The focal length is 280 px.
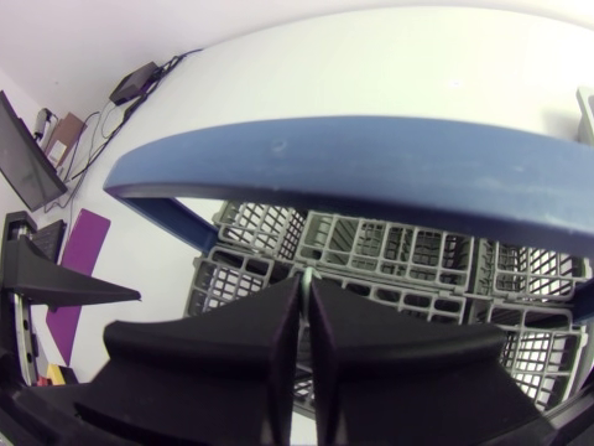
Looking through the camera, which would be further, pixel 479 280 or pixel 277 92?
pixel 277 92

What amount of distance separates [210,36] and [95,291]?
796mm

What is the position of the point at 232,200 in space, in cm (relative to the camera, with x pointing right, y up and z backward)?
(-1.3, 0.4, -5.4)

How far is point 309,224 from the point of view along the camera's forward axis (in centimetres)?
15.7

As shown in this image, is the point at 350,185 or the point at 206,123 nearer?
the point at 350,185

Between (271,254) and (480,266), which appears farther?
(271,254)

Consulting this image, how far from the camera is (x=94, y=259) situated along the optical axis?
1.549 feet

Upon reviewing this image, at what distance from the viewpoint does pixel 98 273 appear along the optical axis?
17.69 inches

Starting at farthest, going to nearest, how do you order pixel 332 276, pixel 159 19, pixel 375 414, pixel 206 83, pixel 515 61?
pixel 159 19, pixel 206 83, pixel 515 61, pixel 332 276, pixel 375 414

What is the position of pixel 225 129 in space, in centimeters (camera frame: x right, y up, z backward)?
(-1.5, 2.0, -5.6)

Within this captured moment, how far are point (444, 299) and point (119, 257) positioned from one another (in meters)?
0.502

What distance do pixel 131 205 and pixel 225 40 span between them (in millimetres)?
752

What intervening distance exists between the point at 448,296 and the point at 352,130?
0.325 ft

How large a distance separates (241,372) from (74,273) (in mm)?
135

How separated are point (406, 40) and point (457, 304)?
431 millimetres

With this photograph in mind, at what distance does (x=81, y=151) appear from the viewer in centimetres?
87.9

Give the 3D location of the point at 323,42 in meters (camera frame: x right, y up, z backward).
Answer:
(0.047, 0.334, -0.445)

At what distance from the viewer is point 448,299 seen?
4.22 inches

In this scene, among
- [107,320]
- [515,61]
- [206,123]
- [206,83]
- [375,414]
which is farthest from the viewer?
[206,83]

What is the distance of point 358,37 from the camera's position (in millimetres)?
412

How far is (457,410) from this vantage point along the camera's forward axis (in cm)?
3.0

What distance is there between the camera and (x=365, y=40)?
399 millimetres

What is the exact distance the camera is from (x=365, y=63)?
37.2 centimetres
